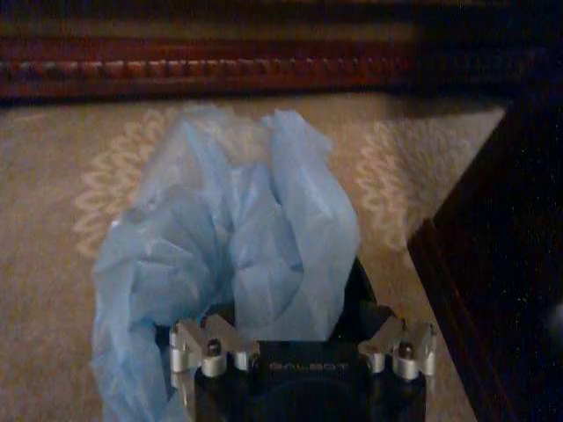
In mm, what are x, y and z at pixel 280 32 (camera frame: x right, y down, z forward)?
(-14, -300, 630)

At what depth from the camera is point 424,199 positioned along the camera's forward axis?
0.715 metres

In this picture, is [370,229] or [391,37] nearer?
[370,229]

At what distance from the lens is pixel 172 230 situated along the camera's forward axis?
0.212 m

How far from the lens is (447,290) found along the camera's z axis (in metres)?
0.537

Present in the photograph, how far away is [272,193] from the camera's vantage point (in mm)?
238

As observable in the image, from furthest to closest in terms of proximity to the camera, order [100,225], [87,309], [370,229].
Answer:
1. [370,229]
2. [100,225]
3. [87,309]

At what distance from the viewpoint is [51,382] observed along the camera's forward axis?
423 mm

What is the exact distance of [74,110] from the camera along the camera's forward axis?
2.212 feet

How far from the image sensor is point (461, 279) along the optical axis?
1.691ft

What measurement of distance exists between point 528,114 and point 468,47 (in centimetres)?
49.0

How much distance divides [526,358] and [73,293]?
2.383 ft

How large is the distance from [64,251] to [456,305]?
0.720 meters

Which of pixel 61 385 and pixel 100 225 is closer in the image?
pixel 61 385

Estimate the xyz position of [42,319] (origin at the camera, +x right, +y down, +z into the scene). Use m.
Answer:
(-0.396, 0.129, 0.460)

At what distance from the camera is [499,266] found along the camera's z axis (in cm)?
45.6

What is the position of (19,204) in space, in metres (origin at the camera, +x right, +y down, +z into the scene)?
(-0.514, -0.014, 0.547)

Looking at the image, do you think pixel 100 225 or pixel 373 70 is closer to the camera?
pixel 100 225

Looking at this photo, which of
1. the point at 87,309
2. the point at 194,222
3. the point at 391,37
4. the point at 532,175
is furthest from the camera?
the point at 391,37

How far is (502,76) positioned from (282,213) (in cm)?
98.7

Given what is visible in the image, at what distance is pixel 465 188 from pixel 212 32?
54.0 centimetres

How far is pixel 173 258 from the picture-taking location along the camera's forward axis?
205 millimetres

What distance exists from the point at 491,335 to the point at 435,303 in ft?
0.347
